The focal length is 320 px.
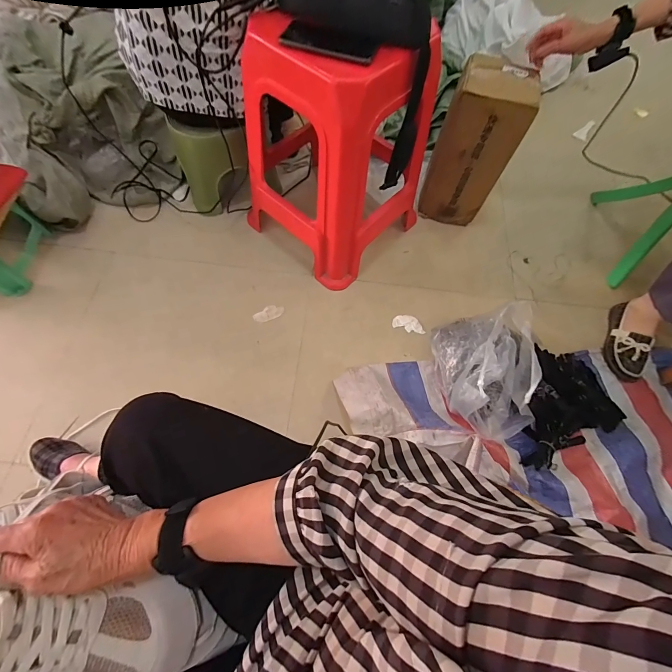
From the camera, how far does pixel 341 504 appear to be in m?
0.260

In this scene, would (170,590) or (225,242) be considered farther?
(225,242)

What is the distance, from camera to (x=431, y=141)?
1.141 metres

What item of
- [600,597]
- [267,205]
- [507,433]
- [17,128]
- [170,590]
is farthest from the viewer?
[17,128]

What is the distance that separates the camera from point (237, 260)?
100.0cm

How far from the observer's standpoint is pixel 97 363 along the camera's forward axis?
818mm

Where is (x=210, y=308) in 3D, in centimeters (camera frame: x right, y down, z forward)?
(-36.3, -7.8, 93.0)

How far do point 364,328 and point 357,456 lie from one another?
0.628 metres

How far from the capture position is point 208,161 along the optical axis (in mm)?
929

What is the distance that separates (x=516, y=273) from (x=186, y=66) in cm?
102.5

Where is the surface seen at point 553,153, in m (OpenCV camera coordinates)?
(0.848, -0.712, 1.313)

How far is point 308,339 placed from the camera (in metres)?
0.879

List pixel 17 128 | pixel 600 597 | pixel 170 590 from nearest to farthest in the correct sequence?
pixel 600 597 → pixel 170 590 → pixel 17 128

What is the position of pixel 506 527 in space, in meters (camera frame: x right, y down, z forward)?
(0.097, 0.109, 0.184)

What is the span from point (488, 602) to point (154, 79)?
1.077 metres

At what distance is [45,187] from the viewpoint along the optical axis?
35.79 inches

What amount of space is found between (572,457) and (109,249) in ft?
4.535

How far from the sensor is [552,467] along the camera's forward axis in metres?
0.769

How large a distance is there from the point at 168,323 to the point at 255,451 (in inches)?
24.91

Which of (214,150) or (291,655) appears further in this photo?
(214,150)

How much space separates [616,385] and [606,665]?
97.9 centimetres

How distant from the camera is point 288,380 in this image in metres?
0.825
